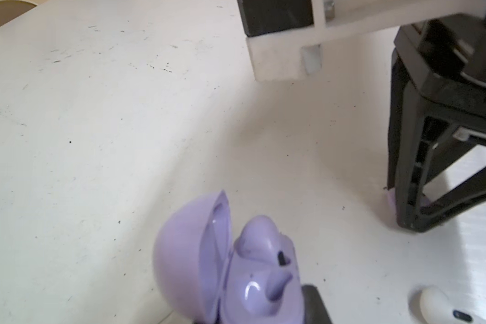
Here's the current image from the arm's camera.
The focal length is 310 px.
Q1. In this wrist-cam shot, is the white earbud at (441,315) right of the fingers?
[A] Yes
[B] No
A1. [A] Yes

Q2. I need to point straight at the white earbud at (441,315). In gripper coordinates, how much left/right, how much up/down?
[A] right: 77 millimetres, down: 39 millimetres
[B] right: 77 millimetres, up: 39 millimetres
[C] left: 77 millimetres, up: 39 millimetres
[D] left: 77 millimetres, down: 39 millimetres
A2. [A] right: 77 millimetres, down: 39 millimetres

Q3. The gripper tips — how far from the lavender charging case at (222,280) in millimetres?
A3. 18 millimetres.

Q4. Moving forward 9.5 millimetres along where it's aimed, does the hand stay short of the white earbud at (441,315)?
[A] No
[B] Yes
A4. [B] Yes

